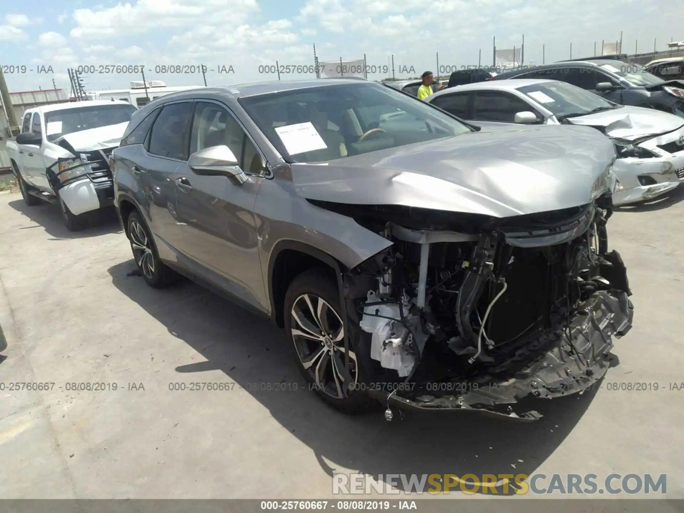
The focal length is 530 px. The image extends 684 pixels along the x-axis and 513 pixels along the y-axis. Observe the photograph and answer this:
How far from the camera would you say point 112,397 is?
3.67m

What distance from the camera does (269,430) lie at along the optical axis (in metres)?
3.12

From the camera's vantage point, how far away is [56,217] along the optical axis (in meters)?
9.73

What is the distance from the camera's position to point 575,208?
2.60 metres

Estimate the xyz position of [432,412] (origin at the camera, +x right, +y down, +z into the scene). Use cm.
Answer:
(42, 72, 244)

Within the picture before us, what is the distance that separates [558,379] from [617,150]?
4.76 metres

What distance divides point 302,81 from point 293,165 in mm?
1288

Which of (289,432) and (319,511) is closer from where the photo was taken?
(319,511)

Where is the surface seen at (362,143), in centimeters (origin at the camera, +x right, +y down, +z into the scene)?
(13, -72, 336)

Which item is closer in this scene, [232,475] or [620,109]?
[232,475]

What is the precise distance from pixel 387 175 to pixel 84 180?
682 centimetres

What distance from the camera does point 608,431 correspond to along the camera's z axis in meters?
2.79

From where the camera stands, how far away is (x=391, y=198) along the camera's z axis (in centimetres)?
243

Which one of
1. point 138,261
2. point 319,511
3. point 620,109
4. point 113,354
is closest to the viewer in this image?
point 319,511

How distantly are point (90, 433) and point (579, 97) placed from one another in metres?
7.43

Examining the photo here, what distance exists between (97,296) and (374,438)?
3856 millimetres

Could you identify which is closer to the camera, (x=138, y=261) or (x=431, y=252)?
(x=431, y=252)

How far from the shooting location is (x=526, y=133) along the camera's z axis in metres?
3.32

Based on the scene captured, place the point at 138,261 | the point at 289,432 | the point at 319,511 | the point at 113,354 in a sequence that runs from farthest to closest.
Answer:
the point at 138,261
the point at 113,354
the point at 289,432
the point at 319,511

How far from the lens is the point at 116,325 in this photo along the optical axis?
4.81 metres

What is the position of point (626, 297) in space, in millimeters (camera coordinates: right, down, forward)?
(1714, 248, 3172)

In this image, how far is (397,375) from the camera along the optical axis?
8.78 ft

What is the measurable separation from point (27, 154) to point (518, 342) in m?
9.84
